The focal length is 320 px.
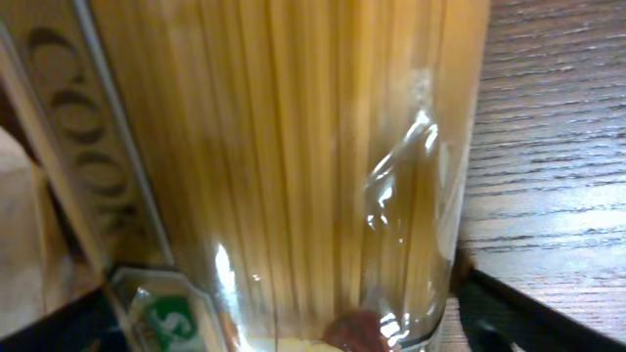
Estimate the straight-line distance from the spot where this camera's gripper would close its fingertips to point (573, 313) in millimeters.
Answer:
81

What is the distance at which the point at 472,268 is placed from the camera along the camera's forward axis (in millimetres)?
92

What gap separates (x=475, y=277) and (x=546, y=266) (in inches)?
0.81

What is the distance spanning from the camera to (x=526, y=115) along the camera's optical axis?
7.3 centimetres

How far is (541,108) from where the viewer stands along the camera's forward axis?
0.237ft

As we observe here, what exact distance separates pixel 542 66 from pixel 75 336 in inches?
4.45

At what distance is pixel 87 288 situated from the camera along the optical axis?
10.3 centimetres

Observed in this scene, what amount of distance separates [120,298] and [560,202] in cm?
10.9

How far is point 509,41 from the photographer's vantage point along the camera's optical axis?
0.067 meters

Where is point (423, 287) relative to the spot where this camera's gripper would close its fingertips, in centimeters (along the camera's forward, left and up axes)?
(-2.8, -2.5, 1.0)

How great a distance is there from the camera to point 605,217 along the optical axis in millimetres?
81

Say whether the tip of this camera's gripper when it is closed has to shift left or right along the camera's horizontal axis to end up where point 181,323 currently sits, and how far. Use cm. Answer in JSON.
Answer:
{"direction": "left", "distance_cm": 2.9}

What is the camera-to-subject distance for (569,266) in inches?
3.50

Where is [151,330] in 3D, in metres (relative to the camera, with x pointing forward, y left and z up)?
(0.074, 0.038, -0.036)

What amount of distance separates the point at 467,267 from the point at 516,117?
45mm

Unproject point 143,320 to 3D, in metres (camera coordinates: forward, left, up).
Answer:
(0.073, 0.039, -0.033)

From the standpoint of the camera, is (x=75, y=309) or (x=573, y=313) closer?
(x=75, y=309)

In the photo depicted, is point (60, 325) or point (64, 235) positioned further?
point (64, 235)

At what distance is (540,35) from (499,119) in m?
0.019

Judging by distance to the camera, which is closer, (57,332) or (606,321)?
(57,332)

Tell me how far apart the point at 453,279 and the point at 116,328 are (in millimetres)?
92

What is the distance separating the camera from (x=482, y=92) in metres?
0.072

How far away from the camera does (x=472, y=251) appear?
9.1 centimetres

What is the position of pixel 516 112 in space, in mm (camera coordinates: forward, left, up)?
(73, -48, 15)
